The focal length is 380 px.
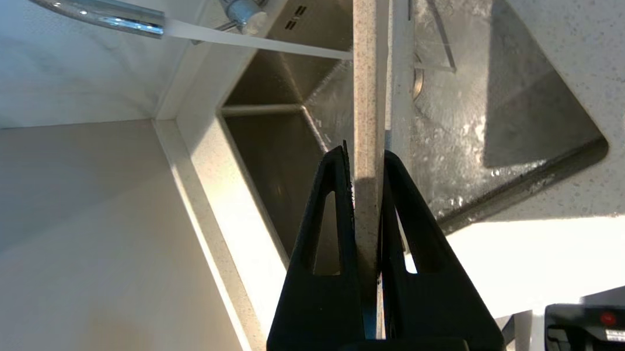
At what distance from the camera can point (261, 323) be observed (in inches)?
30.81

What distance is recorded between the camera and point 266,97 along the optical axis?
76.6 centimetres

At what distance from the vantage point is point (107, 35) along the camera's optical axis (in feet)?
2.10

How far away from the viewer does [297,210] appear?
74.8cm

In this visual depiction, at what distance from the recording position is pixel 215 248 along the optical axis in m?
0.87

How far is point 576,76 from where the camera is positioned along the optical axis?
300 mm

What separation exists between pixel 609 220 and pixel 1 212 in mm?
858

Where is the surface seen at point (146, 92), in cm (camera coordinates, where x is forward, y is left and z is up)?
(84.0, 36.6, 18.3)

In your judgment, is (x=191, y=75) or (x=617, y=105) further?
(x=191, y=75)

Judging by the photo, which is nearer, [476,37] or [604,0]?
[604,0]

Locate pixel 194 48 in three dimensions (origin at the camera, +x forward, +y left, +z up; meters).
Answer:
(0.738, 0.230, 0.248)

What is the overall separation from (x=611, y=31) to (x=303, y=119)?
635mm

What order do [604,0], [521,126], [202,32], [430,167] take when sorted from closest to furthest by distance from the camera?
1. [604,0]
2. [202,32]
3. [521,126]
4. [430,167]

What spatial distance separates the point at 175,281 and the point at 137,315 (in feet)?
0.33

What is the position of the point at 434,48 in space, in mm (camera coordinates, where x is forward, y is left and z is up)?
(613, -203, 210)

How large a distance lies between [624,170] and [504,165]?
0.911 feet

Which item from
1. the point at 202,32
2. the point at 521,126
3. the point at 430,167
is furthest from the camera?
the point at 430,167

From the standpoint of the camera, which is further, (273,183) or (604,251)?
(273,183)

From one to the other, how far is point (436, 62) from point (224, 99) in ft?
1.35

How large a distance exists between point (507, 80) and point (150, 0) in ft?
1.86

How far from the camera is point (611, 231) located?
29.7cm

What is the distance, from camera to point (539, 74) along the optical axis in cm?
50.4

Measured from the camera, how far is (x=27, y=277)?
24.92 inches
